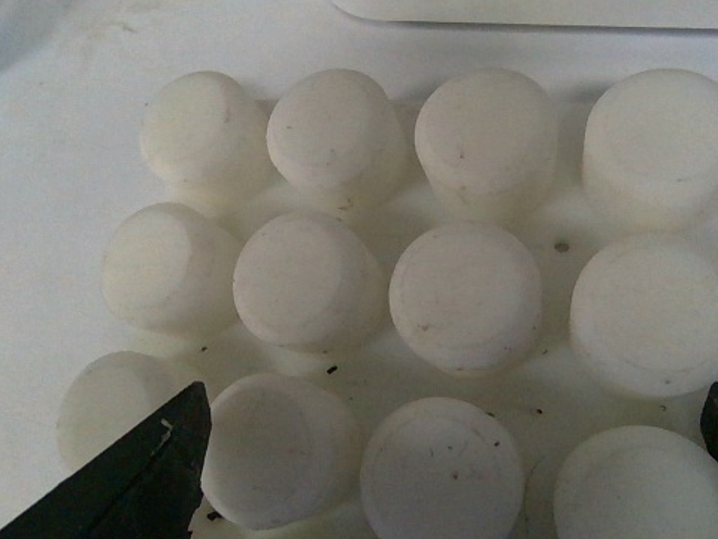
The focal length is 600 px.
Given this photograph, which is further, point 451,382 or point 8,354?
point 8,354

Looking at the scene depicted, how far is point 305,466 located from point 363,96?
0.070 m

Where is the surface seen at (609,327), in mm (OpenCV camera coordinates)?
(38, 9, 89)

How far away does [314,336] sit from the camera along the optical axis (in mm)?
109

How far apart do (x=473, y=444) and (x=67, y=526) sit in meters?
0.055

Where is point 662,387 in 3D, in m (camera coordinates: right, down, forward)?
(0.045, 0.017, 0.085)

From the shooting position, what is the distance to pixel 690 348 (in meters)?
0.084

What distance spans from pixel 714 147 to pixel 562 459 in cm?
5.9

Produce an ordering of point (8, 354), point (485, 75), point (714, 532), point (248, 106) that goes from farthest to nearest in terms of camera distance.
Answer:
point (8, 354) → point (248, 106) → point (485, 75) → point (714, 532)

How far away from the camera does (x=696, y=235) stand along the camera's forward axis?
0.348 feet

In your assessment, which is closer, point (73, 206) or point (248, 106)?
point (248, 106)

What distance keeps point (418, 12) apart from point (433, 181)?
5.6 centimetres

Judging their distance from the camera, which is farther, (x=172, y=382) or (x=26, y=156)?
(x=26, y=156)

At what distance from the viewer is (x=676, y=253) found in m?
0.089

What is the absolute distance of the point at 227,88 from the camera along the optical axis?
5.09 inches

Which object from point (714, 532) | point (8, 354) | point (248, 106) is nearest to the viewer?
point (714, 532)

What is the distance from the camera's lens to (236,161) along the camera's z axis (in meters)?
0.129

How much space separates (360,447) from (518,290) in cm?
4.1

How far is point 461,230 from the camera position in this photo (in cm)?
10.4

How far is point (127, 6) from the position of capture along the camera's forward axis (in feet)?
0.592

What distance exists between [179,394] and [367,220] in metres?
0.055

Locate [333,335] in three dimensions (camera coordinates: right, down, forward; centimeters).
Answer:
(-0.5, 1.2, 11.0)

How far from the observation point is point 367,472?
0.095m
